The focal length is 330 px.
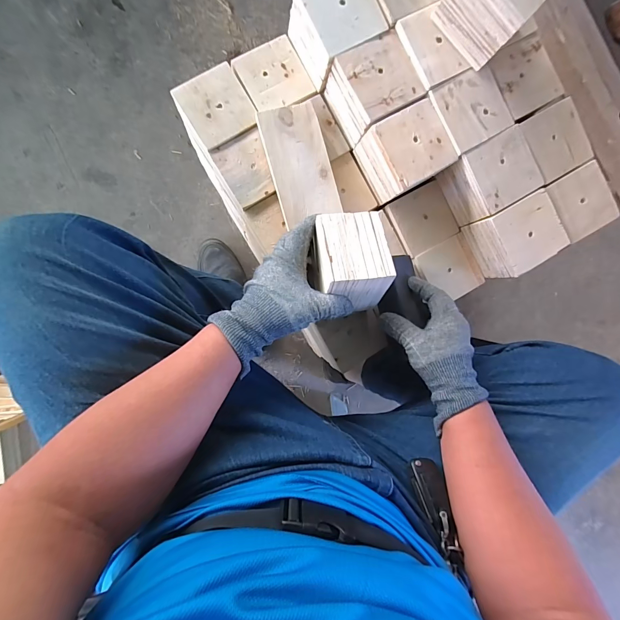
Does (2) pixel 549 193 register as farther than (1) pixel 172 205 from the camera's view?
No

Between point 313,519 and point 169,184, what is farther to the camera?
point 169,184

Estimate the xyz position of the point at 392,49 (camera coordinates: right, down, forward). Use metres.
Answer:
(0.107, -0.335, 0.421)

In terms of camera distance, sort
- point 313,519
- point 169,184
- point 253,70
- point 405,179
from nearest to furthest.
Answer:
point 313,519 < point 405,179 < point 253,70 < point 169,184

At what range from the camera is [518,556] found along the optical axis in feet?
0.99

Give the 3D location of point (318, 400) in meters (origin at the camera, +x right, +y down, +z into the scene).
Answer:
(0.021, 0.222, 0.805)

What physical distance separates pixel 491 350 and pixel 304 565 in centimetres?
43.4

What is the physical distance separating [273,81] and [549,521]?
24.79 inches

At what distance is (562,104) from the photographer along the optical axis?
44.6 cm

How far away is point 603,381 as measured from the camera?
0.42m

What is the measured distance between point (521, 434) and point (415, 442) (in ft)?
0.42

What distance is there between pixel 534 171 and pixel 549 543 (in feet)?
1.45

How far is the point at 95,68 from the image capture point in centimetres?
73.8

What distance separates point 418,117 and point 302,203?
0.19 metres

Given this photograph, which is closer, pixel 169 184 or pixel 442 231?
pixel 442 231

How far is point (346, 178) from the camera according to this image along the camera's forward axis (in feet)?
1.64

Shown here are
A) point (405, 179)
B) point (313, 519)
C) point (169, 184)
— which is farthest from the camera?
point (169, 184)

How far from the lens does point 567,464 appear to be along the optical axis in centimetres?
38.7

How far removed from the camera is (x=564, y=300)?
88.5 centimetres

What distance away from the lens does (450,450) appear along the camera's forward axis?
37.4 centimetres

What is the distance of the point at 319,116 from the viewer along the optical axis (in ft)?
1.59

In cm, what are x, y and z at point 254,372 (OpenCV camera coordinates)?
(-6.5, 7.3, 38.3)

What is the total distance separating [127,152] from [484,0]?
716 mm
